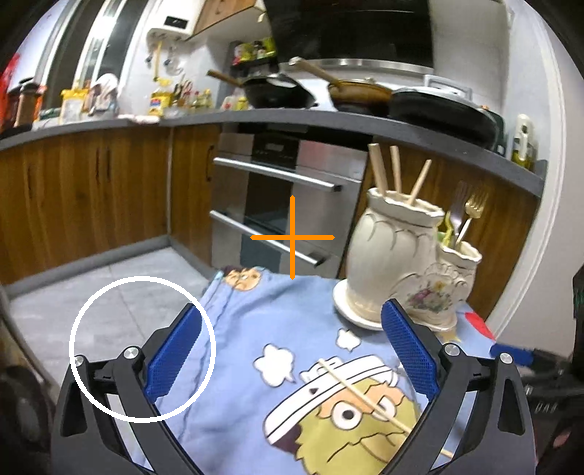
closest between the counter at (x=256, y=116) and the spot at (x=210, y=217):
The counter at (x=256, y=116).
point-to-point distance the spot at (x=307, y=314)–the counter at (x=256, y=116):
617 mm.
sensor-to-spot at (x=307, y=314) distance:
250 mm.
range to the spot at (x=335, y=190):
538 mm.
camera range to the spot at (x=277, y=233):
716 mm.
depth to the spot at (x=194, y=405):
123 mm.
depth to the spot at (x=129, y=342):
612 mm.
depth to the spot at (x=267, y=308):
243 mm.
